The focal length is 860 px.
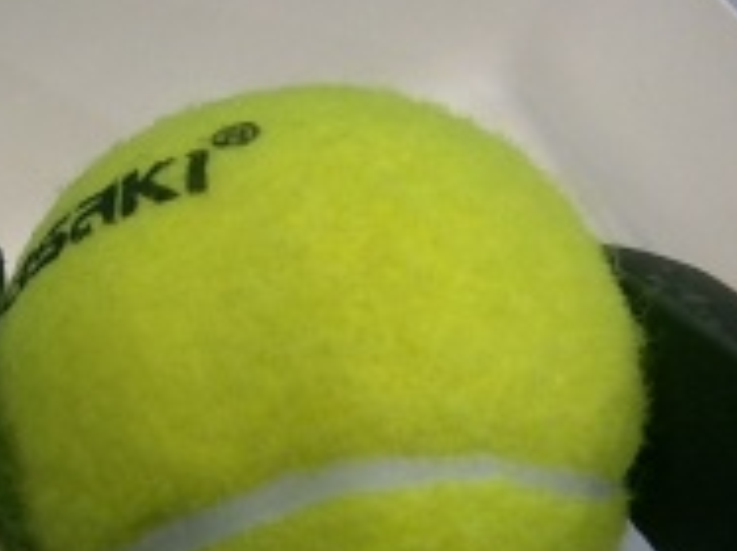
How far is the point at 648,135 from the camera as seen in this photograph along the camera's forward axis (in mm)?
327

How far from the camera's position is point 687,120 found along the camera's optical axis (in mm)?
311

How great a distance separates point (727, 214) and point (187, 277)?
269 mm

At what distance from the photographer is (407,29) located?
0.340 metres

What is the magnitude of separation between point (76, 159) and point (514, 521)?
0.265 meters

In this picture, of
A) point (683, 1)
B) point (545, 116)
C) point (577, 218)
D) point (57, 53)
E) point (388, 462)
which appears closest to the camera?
point (388, 462)

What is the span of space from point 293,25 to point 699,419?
251 mm

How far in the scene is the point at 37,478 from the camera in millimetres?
74

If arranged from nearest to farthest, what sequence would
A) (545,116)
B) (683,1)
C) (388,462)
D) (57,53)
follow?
(388,462)
(57,53)
(683,1)
(545,116)

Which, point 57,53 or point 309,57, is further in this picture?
point 309,57

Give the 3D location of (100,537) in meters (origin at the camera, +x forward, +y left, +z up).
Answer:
(0.069, 0.023, -0.022)

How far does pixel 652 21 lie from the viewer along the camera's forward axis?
31.4cm

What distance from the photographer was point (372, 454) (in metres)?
0.068

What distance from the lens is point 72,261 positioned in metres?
0.077

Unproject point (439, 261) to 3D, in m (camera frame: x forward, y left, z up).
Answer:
(0.075, -0.006, 0.001)

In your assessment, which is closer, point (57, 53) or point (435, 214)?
point (435, 214)

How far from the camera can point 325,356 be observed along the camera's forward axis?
6.9 cm

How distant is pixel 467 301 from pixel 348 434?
0.015 meters

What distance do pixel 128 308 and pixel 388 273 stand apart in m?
0.022

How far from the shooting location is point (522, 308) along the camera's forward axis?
7.7 cm

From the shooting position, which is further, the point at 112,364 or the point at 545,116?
the point at 545,116

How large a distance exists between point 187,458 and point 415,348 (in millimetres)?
20

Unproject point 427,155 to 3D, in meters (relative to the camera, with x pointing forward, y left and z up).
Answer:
(0.082, -0.005, 0.011)
